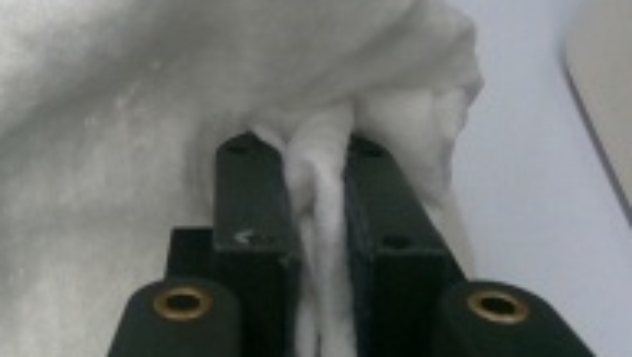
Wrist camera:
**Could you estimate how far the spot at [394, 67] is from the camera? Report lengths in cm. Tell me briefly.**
It's about 10.9 cm away.

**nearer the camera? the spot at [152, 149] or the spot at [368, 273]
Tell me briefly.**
I'd say the spot at [368, 273].

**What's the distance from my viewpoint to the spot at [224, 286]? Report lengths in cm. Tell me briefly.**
Roughly 7.6 cm.

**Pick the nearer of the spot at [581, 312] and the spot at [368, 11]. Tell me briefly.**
Closer: the spot at [368, 11]

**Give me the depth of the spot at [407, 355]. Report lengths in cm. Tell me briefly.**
8.1 cm or so.

